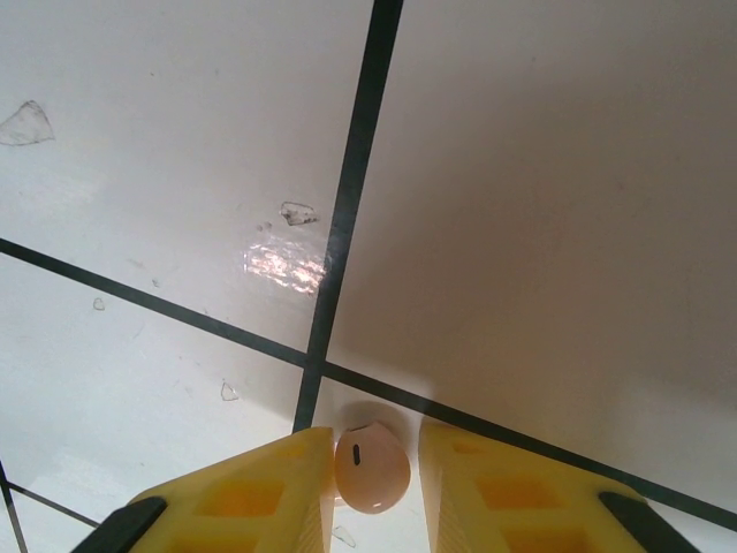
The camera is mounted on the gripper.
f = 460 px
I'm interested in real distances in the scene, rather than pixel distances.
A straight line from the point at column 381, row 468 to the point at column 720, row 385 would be fifty-eight millimetres long.
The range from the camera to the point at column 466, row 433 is eighty-four millimetres.
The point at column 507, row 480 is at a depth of sixty-nine millimetres.
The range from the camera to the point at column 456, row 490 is sixty-five millimetres.
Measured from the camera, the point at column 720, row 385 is sixty-nine millimetres away.
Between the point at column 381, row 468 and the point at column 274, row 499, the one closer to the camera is the point at column 274, row 499.
